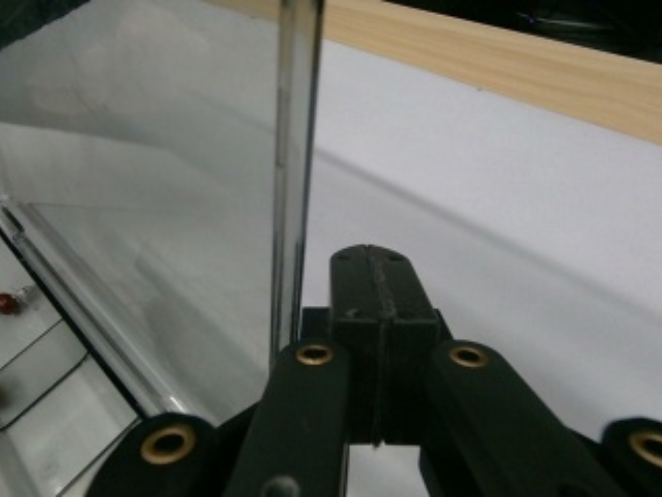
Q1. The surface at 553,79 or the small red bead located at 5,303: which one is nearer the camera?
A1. Depth-wise, of the surface at 553,79 and the small red bead located at 5,303, the nearer is the small red bead located at 5,303.

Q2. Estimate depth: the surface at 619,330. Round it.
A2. The distance between the lens and the surface at 619,330 is 6 inches.

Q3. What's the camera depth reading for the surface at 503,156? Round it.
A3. The depth at the surface at 503,156 is 9 inches.

